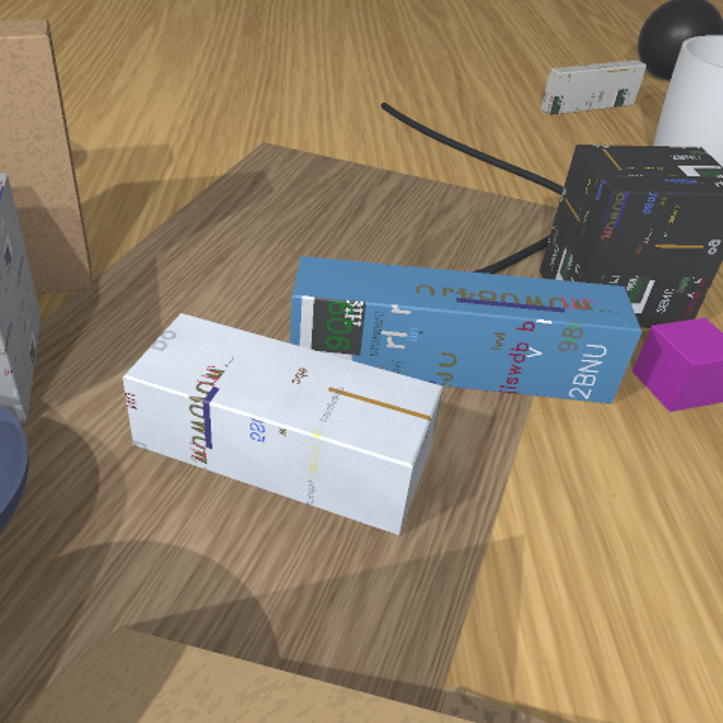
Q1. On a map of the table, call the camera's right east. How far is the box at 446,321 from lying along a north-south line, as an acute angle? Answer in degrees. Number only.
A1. 89

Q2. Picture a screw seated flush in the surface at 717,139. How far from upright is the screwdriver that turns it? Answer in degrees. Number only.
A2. 86

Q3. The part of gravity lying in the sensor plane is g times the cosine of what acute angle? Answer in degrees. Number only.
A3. 40

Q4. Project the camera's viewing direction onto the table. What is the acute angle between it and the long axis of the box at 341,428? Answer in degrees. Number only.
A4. 76

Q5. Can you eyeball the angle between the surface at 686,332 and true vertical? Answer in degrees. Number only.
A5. 90

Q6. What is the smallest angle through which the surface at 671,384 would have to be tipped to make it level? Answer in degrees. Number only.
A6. 90

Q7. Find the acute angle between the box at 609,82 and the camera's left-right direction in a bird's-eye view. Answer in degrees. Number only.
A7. 24

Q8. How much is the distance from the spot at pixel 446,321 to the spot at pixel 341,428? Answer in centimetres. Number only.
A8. 8

